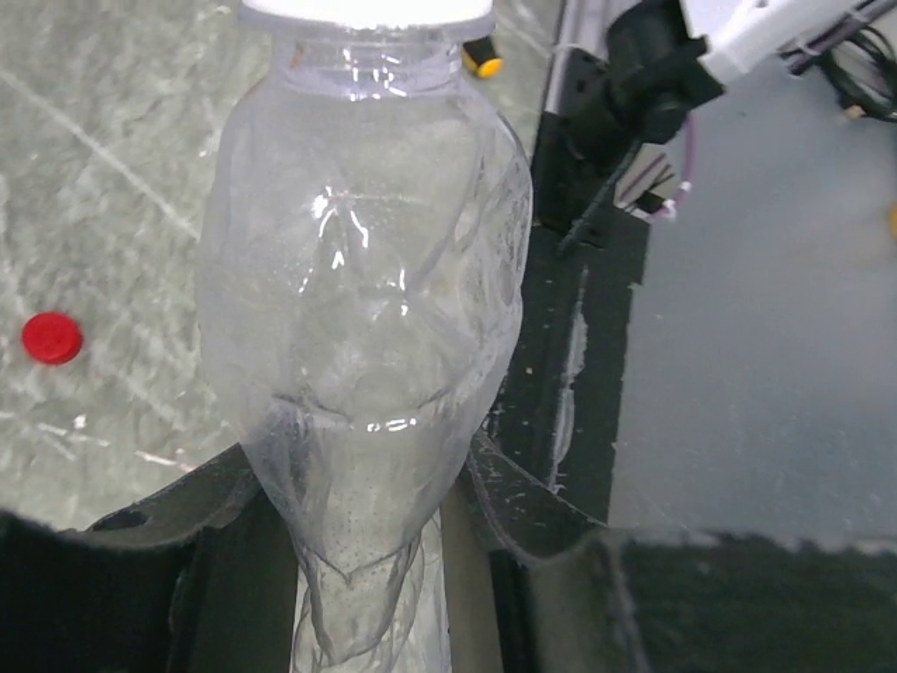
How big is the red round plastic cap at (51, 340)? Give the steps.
Actual span ≈ 3.2 cm
Edge pixels: (51, 312), (51, 364)
Span in pixels = 364 − 312 = 52 px
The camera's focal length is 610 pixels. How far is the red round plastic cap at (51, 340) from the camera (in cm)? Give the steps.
Depth = focal length × actual span / span in pixels = 610 × 3.2 / 52 = 37.5 cm
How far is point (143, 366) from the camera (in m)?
0.384
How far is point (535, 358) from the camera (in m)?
0.482
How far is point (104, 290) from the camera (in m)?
0.388
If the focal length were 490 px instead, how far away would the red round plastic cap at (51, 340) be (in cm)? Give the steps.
Depth = focal length × actual span / span in pixels = 490 × 3.2 / 52 = 30.2 cm
